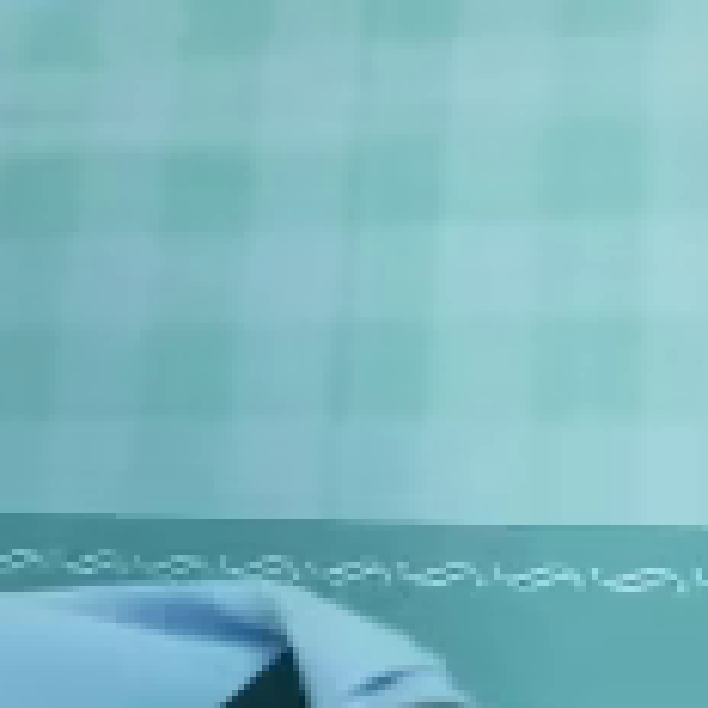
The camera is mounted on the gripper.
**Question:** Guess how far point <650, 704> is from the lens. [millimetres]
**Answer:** Seen from the camera, point <650, 704> lies at a depth of 482mm.

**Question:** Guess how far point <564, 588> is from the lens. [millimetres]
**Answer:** Seen from the camera, point <564, 588> lies at a depth of 502mm.

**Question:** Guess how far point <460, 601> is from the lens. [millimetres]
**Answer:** Seen from the camera, point <460, 601> lies at a depth of 510mm.

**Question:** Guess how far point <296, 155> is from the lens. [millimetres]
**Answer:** Seen from the camera, point <296, 155> lies at a depth of 580mm.

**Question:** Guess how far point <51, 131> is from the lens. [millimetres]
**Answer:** Seen from the camera, point <51, 131> lies at a depth of 612mm.

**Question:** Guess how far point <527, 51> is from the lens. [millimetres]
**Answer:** Seen from the camera, point <527, 51> lies at a depth of 570mm.

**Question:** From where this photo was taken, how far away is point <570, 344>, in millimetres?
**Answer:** The z-distance from the camera to point <570, 344> is 530mm.

